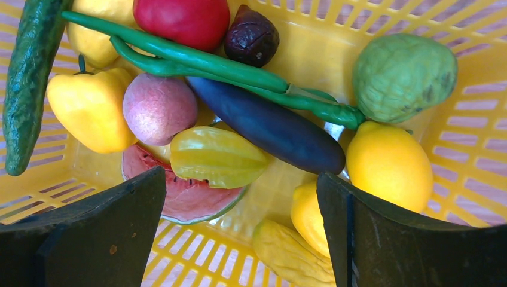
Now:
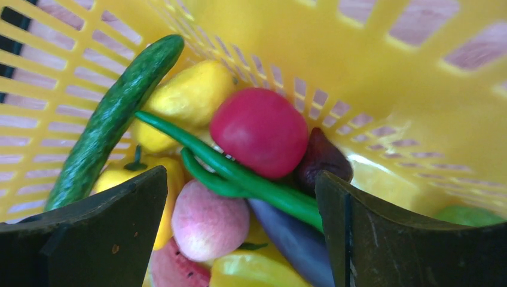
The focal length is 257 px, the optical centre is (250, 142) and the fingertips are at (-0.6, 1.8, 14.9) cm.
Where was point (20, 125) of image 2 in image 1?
out of view
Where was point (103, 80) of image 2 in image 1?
out of view
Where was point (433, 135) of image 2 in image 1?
out of view
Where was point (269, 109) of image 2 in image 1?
out of view
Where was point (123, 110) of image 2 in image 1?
[48, 11]
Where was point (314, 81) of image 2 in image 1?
out of view
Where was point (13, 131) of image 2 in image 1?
out of view
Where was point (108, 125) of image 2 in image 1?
[37, 27]
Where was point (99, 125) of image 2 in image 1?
[28, 28]
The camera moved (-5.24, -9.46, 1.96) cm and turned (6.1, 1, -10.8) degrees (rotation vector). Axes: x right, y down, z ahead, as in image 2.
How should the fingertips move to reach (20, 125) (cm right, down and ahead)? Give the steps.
Match in image 1: out of view, so can't triangulate
Depth by eye ≈ 17.1 cm
Right of the camera ≈ -15.6 cm
Down from the camera ≈ -1.1 cm
From the fingertips = (right, down, depth) − fingertips = (-15.6, -1.1, 17.1) − (-0.6, 1.8, 14.9) = (-15.0, -2.9, 2.2) cm
Between the fingers? no
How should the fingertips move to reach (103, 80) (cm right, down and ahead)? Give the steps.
Match in image 1: out of view, so can't triangulate
Depth by eye ≈ 20.8 cm
Right of the camera = (x − centre x) × depth ÷ focal length = (103 − 250) × 20.8 ÷ 257 = -11.9 cm
Down from the camera = (y − centre y) × depth ÷ focal length = (80 − 142) × 20.8 ÷ 257 = -5.0 cm
From the fingertips = (right, down, depth) − fingertips = (-11.9, -5.0, 20.8) − (-0.6, 1.8, 14.9) = (-11.3, -6.8, 5.9) cm
Between the fingers? no
